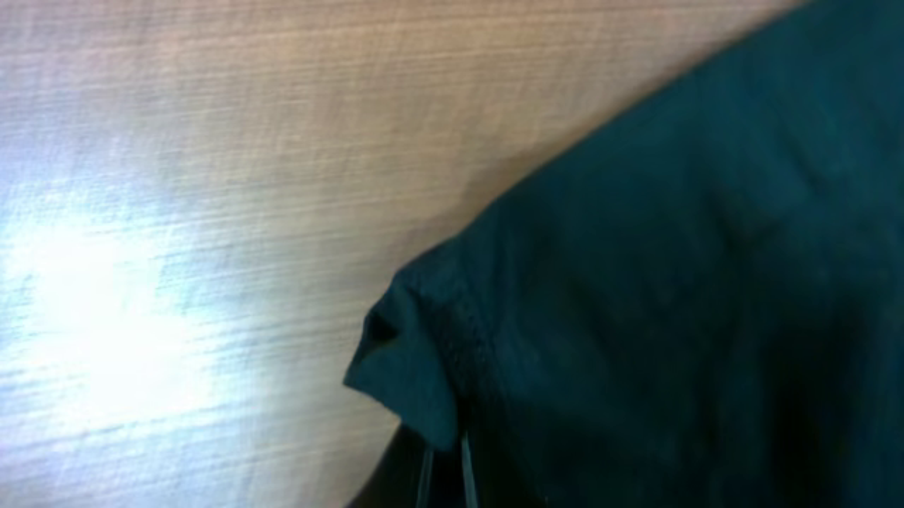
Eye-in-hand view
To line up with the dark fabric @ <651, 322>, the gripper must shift right.
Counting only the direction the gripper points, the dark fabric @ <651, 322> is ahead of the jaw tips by 2.5 cm.
